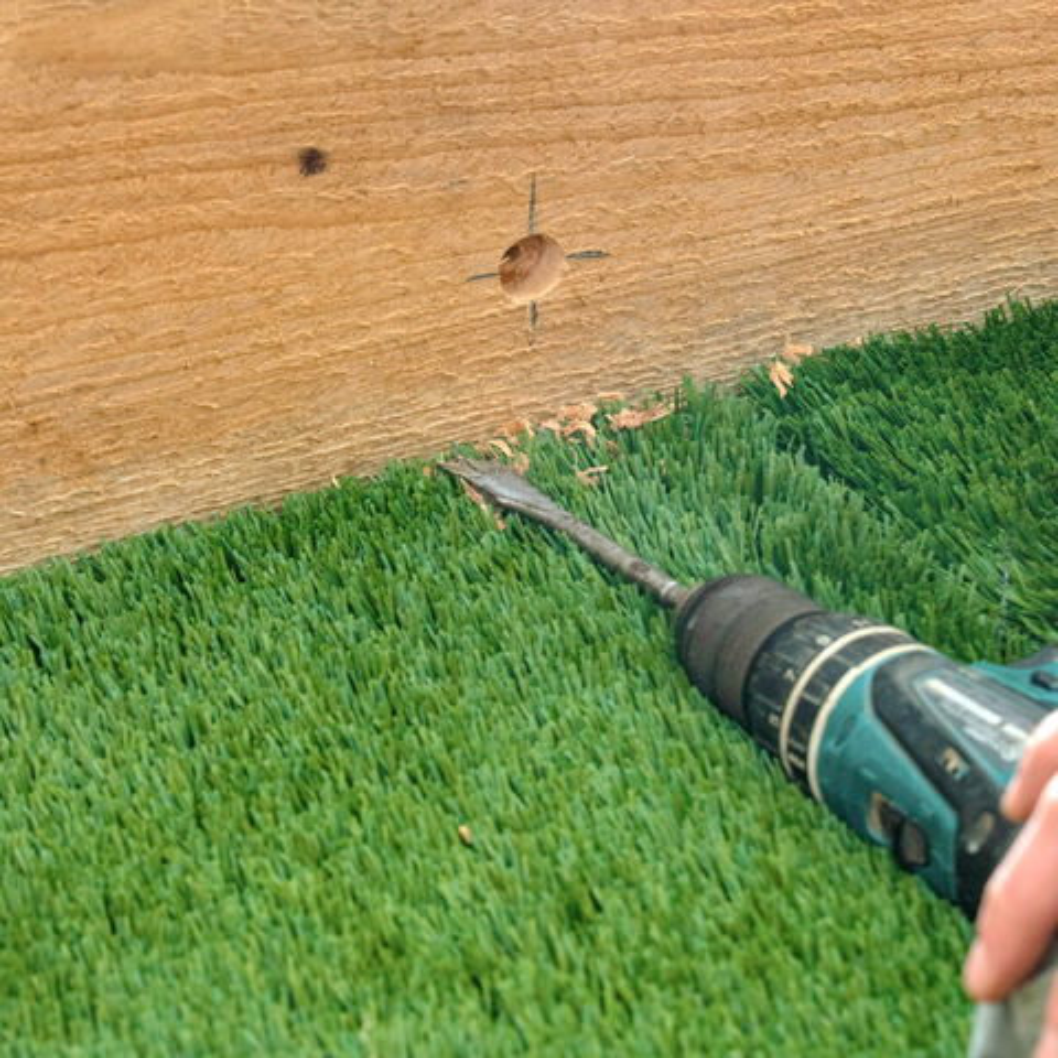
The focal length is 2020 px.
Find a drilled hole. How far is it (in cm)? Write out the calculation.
Location: (532, 267)
Edges: (505, 294), (556, 241)
Size in pixels = sqrt((556 - 505)**2 + (294 - 241)**2) = 74 px
Actual size ~ 2.7 cm
Distance from the camera = focal length * actual size / size in pixels = 2020 * 2.7 / 74 = 73.7 cm
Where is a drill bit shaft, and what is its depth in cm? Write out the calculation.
Location: (563, 523)
Edges: (457, 459), (684, 598)
Size in pixels = sqrt((684 - 457)**2 + (598 - 459)**2) = 266 px
Actual size ~ 9.2 cm
Distance from the camera = focal length * actual size / size in pixels = 2020 * 9.2 / 266 = 69.9 cm
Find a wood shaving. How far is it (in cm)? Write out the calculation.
Location: (638, 417)
Edges: (611, 422), (671, 408)
Size in pixels = sqrt((671 - 611)**2 + (422 - 408)**2) = 62 px
Actual size ~ 2.3 cm
Distance from the camera = focal length * actual size / size in pixels = 2020 * 2.3 / 62 = 74.9 cm
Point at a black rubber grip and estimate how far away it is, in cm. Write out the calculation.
Location: (732, 633)
Edges: (699, 691), (765, 578)
Size in pixels = sqrt((765 - 699)**2 + (691 - 578)**2) = 131 px
Actual size ~ 3.9 cm
Distance from the camera = focal length * actual size / size in pixels = 2020 * 3.9 / 131 = 60.1 cm
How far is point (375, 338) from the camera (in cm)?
72.8
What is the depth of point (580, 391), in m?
0.77
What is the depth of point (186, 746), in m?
0.61
